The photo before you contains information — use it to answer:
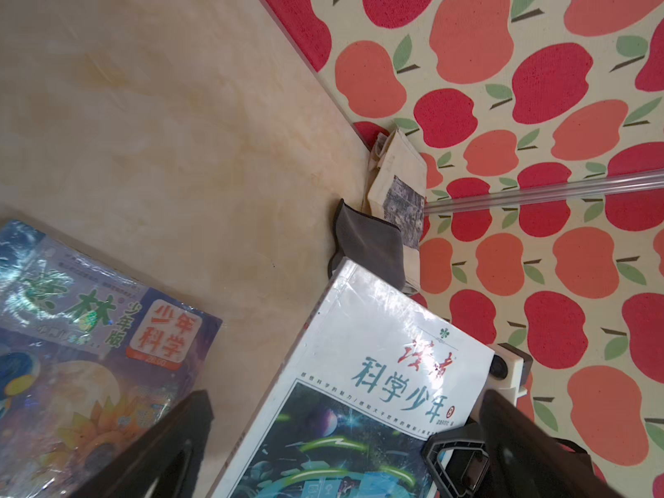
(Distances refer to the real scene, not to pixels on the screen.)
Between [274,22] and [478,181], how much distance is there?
27.31 inches

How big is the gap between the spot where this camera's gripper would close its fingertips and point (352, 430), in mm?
106

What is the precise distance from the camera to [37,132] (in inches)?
9.07

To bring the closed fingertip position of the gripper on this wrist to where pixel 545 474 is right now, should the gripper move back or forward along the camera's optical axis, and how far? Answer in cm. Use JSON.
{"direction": "back", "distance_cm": 3.1}

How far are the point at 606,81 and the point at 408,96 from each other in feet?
1.232

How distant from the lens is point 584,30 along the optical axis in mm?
439

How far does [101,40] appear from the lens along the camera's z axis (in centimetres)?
26.6

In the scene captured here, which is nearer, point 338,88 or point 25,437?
point 25,437

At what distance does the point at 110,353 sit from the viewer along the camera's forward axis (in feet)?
0.832

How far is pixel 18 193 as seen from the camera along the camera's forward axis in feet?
0.724

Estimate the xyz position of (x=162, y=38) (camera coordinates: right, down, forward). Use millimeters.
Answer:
(-185, -217, 311)

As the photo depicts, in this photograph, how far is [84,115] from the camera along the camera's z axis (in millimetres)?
254

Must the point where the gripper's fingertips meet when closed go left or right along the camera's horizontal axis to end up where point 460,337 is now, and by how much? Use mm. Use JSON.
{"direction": "right", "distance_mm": 87}

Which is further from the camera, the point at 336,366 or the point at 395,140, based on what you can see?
the point at 395,140

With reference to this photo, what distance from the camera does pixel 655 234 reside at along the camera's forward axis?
655 millimetres

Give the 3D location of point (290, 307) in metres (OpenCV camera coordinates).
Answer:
(-0.065, 0.087, 0.452)

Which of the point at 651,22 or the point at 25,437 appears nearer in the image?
the point at 25,437

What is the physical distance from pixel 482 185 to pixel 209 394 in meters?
0.885

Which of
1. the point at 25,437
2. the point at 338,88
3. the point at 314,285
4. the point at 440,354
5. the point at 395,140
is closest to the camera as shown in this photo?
the point at 440,354

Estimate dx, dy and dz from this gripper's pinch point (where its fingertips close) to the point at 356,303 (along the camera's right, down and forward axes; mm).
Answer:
(10, -19, 71)

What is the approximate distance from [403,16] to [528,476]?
0.582 metres

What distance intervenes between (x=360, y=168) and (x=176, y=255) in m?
0.470

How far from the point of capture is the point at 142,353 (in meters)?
0.276

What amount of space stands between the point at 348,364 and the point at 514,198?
91.0cm

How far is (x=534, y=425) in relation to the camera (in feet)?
0.241

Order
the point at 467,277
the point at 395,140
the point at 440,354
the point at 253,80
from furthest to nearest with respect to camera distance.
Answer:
the point at 467,277 → the point at 395,140 → the point at 253,80 → the point at 440,354

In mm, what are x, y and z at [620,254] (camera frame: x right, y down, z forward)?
(745, 13, 681)
